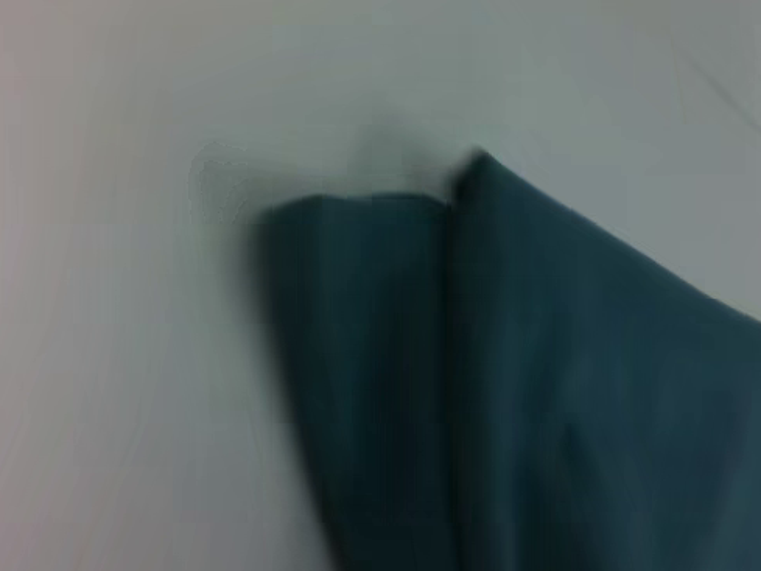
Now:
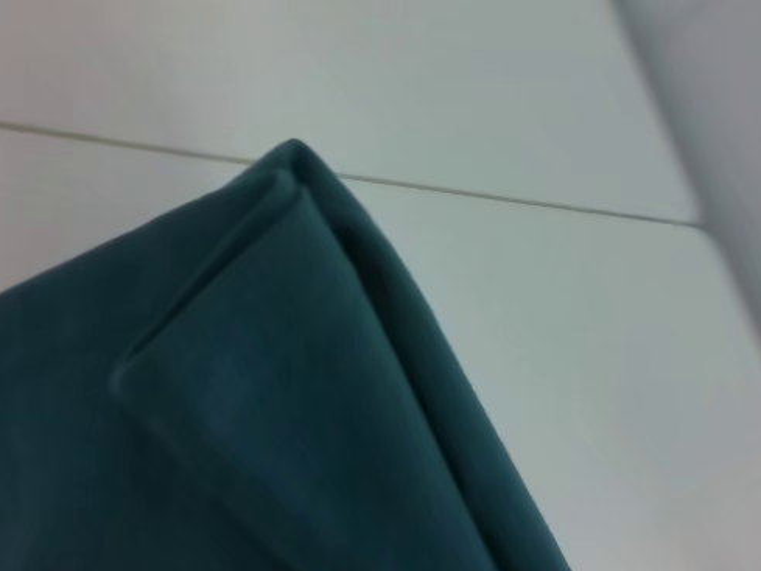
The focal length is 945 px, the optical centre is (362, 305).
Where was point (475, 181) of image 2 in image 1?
out of view
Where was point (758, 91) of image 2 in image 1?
out of view
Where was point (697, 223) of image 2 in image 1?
out of view
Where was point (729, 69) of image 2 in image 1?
out of view
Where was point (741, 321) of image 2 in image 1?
out of view
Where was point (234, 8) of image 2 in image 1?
out of view
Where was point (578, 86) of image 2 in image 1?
out of view
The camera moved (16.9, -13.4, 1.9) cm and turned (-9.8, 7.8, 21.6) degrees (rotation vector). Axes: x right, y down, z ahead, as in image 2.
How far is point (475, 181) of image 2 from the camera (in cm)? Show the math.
Match in image 1: out of view, so can't triangulate
Depth: about 58.5 cm
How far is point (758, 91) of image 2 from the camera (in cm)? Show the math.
Match in image 1: out of view, so can't triangulate
Depth: about 81.5 cm
